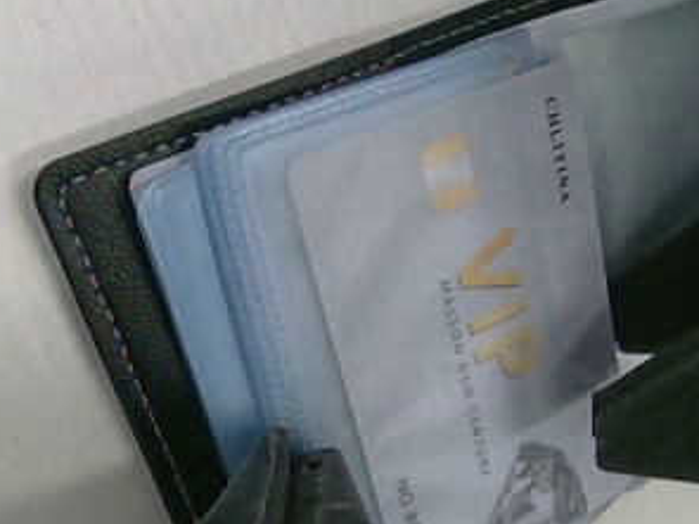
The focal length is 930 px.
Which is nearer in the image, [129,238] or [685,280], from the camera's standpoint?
[129,238]

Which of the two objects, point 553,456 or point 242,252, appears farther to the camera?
point 553,456

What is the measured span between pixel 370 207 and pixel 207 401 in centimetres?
3.9

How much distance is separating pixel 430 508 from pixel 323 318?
41 millimetres

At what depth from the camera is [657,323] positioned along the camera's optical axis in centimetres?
17.4

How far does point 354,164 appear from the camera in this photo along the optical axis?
143mm

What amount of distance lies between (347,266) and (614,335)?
59 millimetres

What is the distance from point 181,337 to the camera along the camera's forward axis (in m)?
0.14

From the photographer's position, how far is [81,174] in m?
0.13

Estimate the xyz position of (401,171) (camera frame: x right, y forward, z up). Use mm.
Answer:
(8, 146, 14)

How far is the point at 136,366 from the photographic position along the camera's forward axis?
139 millimetres

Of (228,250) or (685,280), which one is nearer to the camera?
(228,250)

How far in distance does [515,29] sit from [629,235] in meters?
0.04

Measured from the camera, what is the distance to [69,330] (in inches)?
5.41

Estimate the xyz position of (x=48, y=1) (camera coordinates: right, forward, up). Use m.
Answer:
(-0.041, 0.130, 0.035)

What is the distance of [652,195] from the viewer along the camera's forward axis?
0.17 metres

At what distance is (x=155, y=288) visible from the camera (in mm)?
138

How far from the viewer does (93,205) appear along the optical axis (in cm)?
13.3

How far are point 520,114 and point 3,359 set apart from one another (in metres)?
0.09

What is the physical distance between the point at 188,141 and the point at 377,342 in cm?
4.3

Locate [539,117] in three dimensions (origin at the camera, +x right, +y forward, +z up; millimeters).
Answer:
(31, 156, 24)
